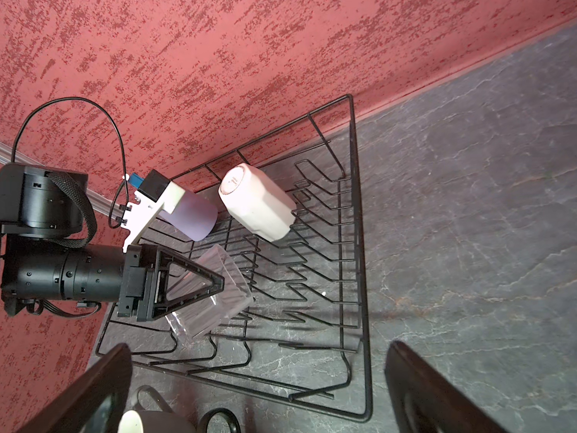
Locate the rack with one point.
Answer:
(358, 265)

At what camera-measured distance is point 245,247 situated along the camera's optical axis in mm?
497

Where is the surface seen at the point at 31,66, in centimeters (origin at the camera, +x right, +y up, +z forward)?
(-46.3, 25.3, 40.6)

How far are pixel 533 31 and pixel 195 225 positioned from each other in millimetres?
577

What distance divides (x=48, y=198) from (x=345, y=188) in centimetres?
38.2

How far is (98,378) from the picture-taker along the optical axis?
2.92 inches

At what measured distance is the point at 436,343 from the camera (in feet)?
0.97

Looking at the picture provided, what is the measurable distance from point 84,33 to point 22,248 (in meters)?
0.34

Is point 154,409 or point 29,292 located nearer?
point 29,292

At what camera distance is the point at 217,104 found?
0.48m

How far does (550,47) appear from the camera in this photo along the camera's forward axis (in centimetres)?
36.6

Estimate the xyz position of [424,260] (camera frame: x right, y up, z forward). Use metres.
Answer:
(0.156, -0.048, 0.333)

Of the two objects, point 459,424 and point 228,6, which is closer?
point 459,424

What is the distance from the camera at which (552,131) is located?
1.065ft

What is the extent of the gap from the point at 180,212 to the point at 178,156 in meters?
0.20

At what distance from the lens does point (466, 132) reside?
37.4cm

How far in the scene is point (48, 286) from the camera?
0.22 meters

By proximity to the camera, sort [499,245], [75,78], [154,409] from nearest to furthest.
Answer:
[499,245], [154,409], [75,78]
